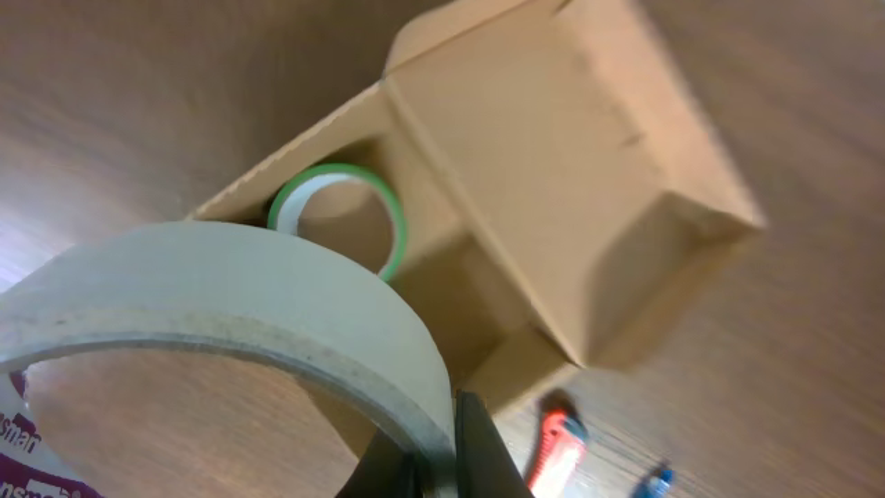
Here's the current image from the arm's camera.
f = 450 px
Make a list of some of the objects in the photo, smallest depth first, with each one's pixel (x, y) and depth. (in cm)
1. open cardboard box: [564, 195], 26.4 cm
2. green tape roll: [288, 206], 30.0 cm

